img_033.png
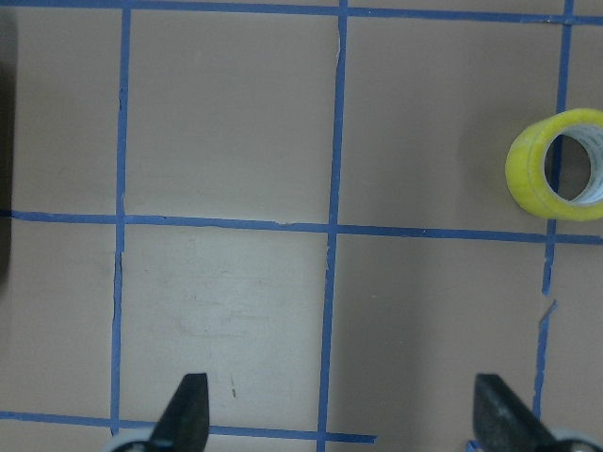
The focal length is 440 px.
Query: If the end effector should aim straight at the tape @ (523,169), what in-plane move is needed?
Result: Centering the claw on the tape @ (523,169) means moving it 20.7 cm to the right and 8.3 cm up.
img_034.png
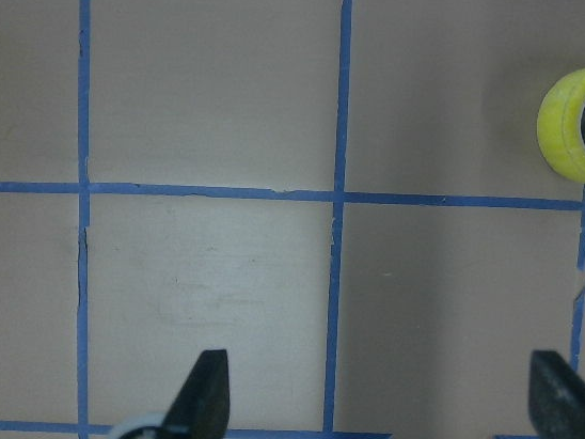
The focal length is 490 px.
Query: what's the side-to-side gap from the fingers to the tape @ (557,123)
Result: The sideways correction needed to align the end effector with the tape @ (557,123) is 17.8 cm to the right.
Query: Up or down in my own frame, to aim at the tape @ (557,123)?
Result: Going by the hand-eye camera, the hand must shift toward the tape @ (557,123) up.
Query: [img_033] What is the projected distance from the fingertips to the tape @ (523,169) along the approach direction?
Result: The forward offset of the tape @ (523,169) from the gripper's fingertips along the approach axis is 29.5 cm.
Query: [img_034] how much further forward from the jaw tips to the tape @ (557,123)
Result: Along where the gripper points, the separation between its tips and the tape @ (557,123) is 28.5 cm.
